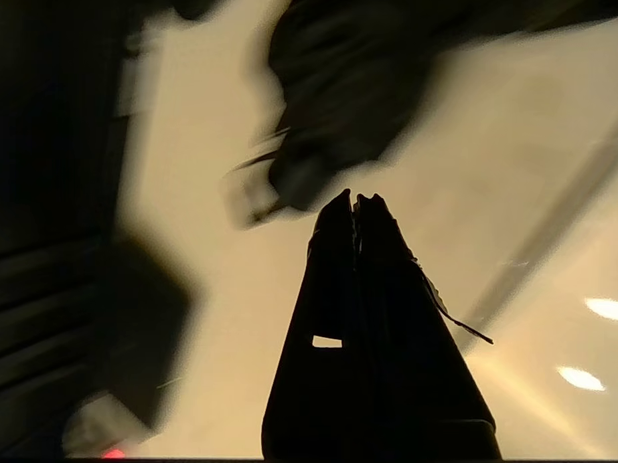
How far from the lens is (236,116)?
0.268 metres

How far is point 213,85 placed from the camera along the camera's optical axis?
272 mm

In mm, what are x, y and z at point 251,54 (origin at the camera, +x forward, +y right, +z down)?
(251, -33, -102)

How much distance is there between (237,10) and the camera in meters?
0.250

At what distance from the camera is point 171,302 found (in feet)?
1.155

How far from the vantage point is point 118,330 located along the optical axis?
1.337 feet

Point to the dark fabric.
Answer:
(343, 88)

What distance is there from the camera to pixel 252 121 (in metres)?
0.263

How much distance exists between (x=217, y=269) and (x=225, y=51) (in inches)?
5.75

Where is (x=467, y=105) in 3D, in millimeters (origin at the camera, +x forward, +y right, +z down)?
(197, 72, -57)

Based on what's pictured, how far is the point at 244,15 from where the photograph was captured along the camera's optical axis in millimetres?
248

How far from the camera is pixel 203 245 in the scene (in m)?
0.315
